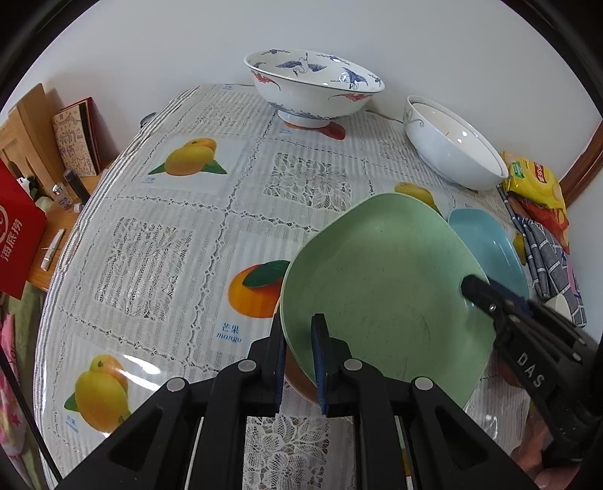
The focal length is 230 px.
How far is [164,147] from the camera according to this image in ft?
0.701

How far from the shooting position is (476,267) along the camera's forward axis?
13.5 cm

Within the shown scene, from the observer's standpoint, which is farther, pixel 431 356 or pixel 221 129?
pixel 221 129

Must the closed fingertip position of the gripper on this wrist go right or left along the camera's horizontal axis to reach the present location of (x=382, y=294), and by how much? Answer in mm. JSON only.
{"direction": "right", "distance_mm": 59}

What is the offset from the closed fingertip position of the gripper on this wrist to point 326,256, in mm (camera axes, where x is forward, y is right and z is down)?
(15, 18, -39)

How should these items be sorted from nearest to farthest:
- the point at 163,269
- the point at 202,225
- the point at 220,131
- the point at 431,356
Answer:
the point at 431,356, the point at 163,269, the point at 202,225, the point at 220,131

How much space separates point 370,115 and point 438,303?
32.9cm

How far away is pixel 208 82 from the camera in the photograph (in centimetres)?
30.5

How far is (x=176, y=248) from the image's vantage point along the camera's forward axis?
165mm

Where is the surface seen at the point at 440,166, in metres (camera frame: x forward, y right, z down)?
(0.246, 0.189, -0.128)

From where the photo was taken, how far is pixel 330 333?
133 mm

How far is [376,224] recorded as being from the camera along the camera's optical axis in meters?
0.165

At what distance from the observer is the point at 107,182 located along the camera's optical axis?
0.182 m

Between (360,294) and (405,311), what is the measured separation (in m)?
0.037

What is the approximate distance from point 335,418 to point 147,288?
0.164m

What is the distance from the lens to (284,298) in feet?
0.377

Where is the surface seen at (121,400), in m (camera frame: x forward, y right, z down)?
(0.106, -0.125, 0.097)

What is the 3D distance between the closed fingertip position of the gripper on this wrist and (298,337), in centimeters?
1.7

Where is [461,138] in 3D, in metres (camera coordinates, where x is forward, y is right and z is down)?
(0.298, 0.298, -0.225)

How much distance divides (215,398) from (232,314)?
0.094 meters

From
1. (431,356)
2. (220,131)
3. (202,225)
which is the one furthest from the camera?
(220,131)

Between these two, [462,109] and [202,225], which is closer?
[202,225]

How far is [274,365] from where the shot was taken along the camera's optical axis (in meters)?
0.079

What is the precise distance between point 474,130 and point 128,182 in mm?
533

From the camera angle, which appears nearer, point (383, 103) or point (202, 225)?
point (202, 225)

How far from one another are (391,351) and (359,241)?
79 mm

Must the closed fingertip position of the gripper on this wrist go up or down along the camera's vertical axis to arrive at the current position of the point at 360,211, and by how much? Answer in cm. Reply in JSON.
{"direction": "up", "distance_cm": 7.0}
